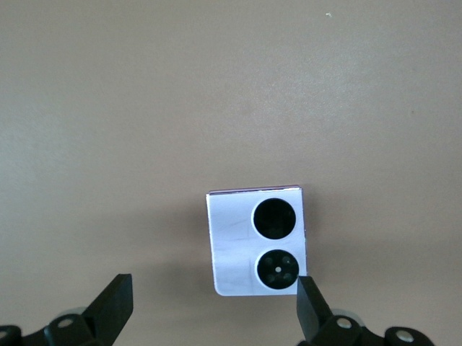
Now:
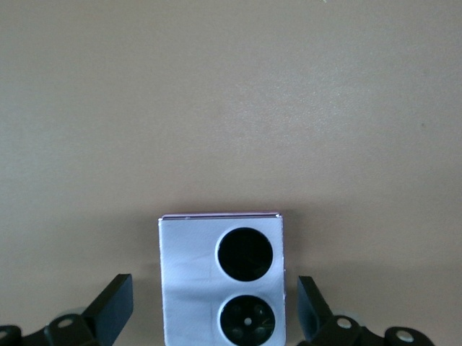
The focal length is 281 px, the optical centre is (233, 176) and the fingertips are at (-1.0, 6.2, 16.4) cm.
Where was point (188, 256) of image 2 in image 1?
[230, 222]
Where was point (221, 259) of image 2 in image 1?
[256, 223]
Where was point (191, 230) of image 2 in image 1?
[232, 202]
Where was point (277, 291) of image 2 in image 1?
[300, 246]
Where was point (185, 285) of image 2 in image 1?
[228, 244]
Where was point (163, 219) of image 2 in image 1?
[210, 194]
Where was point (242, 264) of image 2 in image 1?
[272, 226]
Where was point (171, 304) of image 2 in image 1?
[218, 259]
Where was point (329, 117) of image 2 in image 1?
[336, 110]
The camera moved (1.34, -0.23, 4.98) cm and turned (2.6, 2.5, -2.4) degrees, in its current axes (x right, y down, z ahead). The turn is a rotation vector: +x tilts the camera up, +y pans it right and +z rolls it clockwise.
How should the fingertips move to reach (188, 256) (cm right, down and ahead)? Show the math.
Match in image 1: (230, 222)
Lens distortion: small
Without the rotation = (230, 222) rotated by (-2.6, -2.5, 2.4) degrees = (215, 235)
Disparity in x = 215 - 188 = 27 px
Pixels from centre = 215 - 233 = -18 px
Depth = (focal length × move right - pixels from centre × move ahead) / disparity = (281 × 1.34 - (-18) × 4.98) / 27 = (376.54 - (-89.64)) / 27 = 466.18 / 27 = 17.3 cm
Right of the camera = (x - centre x) × depth / focal length = (188 - 233) × 17.3 / 281 = -2.8 cm
Down from the camera = (y - centre y) × depth / focal length = (256 - 176) × 17.3 / 281 = 4.9 cm
From the fingertips = (right, down, depth) - fingertips = (-2.8, 4.9, 17.3) - (-1.0, 6.2, 16.4) = (-1.8, -1.3, 0.9) cm
If I closed now, would that point be between the fingertips? maybe
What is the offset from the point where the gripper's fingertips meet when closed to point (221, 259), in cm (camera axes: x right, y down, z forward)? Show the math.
Match in image 1: (256, 223)
Lens distortion: small
Without the rotation = (256, 223) rotated by (-2.6, -2.5, 2.4) degrees = (242, 237)
Disparity in y = 237 - 259 = -22 px
Pixels from centre = 237 - 176 = 61 px
Depth = (focal length × move down - pixels from centre × move ahead) / disparity = (281 × (-0.23) - 61 × 4.98) / (-22) = (-64.63 - 303.78) / (-22) = -368.41 / (-22) = 16.7 cm
Right of the camera = (x - centre x) × depth / focal length = (221 - 233) × 16.7 / 281 = -0.7 cm
Down from the camera = (y - centre y) × depth / focal length = (259 - 176) × 16.7 / 281 = 4.9 cm
From the fingertips = (right, down, depth) - fingertips = (-0.7, 4.9, 16.7) - (-1.0, 6.2, 16.4) = (0.3, -1.3, 0.3) cm
If I closed now, would that point be between the fingertips? maybe
